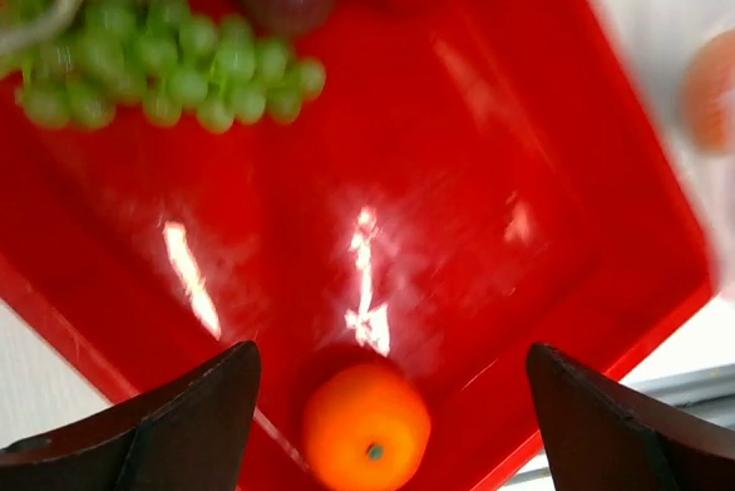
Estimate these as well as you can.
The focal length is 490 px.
> Should the TCP slide left or right to align with the purple fruit?
left
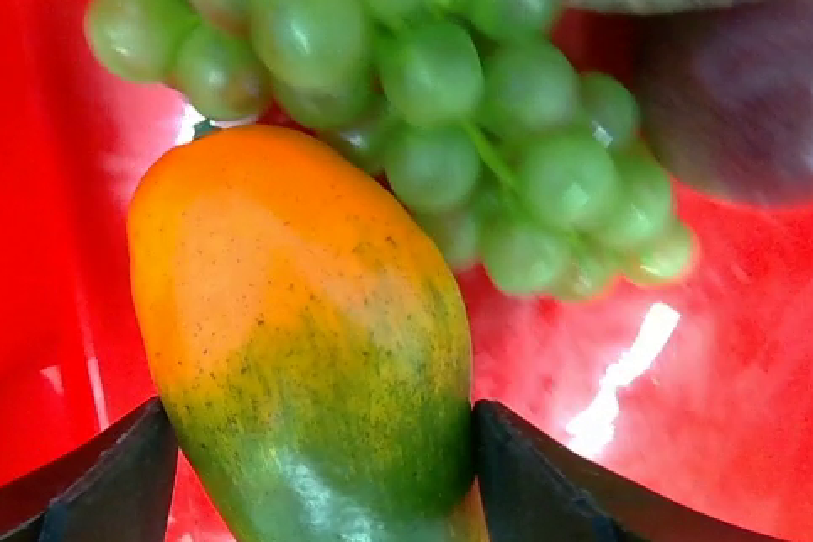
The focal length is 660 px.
> Should the TCP slide left or right to align with the purple fruit?
right
